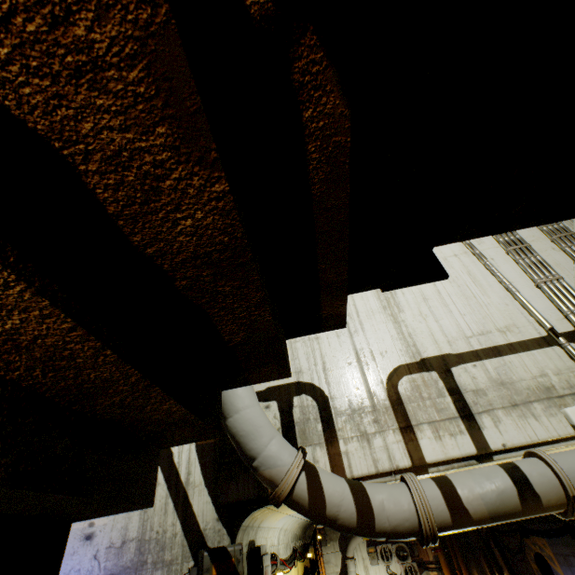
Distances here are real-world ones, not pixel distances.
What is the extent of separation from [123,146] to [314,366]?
4.56 metres

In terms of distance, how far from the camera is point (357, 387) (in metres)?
4.53

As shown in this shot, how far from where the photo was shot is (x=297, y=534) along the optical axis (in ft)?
28.4

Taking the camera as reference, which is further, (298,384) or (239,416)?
(298,384)

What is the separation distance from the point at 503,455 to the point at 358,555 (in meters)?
18.1

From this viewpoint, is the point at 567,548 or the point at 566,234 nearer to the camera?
the point at 566,234

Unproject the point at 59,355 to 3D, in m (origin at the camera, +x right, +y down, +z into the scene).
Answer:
(-0.59, 0.18, 0.78)

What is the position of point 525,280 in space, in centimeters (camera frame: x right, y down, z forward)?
(425, -11, 528)

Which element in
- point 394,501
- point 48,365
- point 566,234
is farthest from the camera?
point 566,234

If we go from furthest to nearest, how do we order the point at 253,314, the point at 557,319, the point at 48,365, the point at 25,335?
the point at 557,319 → the point at 253,314 → the point at 48,365 → the point at 25,335

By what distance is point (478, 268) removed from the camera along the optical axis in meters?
5.59

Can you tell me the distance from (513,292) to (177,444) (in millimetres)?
5690

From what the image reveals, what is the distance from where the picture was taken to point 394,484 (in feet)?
11.0

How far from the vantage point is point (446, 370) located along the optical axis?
14.7ft

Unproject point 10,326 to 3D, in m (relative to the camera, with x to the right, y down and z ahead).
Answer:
(-0.62, 0.09, 0.67)

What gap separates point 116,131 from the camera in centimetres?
62

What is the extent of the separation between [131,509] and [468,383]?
14.8ft

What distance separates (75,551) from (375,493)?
3149 millimetres

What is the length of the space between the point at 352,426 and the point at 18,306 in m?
4.32

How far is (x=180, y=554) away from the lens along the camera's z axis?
3.39 m

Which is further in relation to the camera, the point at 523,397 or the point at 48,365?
the point at 523,397

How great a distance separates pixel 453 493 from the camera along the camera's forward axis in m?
3.11

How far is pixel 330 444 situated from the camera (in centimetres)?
409
